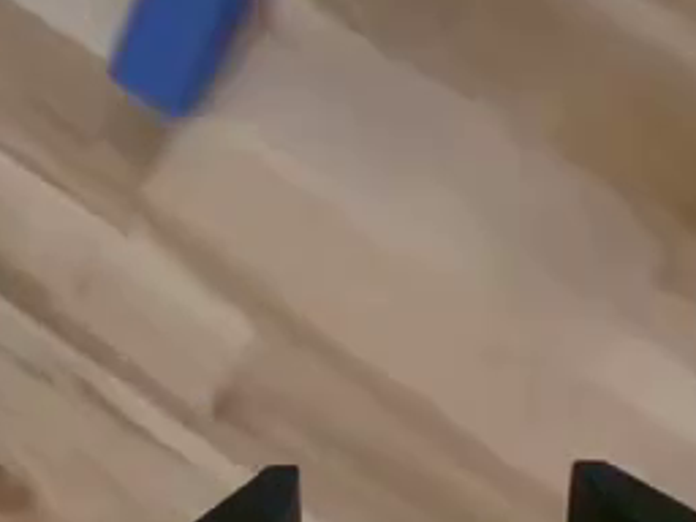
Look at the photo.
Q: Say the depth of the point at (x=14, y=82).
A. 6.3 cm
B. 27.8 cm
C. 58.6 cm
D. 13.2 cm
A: B.
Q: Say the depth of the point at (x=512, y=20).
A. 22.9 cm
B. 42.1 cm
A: A.
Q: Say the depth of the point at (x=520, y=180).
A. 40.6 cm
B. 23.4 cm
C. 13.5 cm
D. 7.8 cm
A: B.
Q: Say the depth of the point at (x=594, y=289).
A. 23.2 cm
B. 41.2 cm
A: A.
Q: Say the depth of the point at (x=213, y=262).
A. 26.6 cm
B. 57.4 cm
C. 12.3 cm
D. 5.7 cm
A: A.
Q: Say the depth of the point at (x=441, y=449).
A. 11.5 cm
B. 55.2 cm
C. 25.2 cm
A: C.
